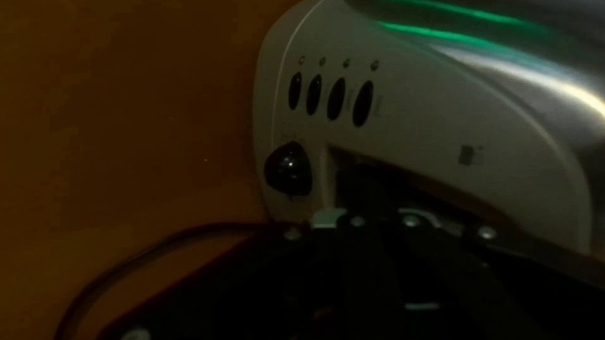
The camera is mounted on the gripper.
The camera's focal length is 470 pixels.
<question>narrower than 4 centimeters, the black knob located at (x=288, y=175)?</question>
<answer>yes</answer>
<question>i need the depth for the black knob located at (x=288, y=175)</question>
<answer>about 20.8 centimeters</answer>
